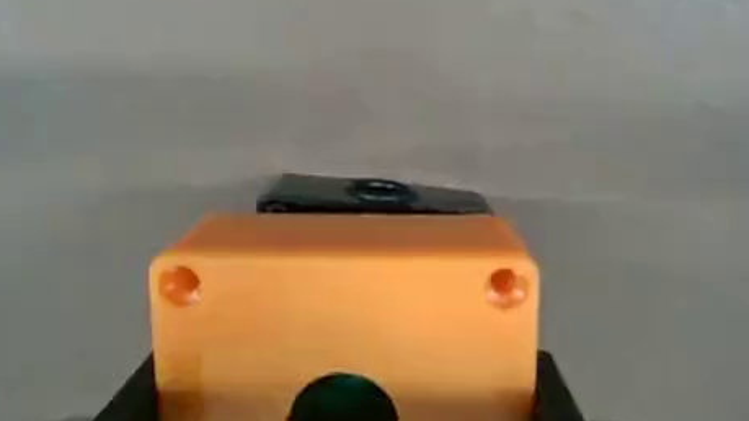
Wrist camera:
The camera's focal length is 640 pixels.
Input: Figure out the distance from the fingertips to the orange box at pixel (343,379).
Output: 3.0 centimeters
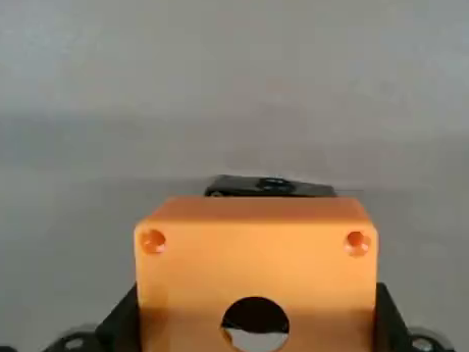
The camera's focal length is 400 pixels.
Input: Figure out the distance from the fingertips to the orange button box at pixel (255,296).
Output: 3.3 centimeters
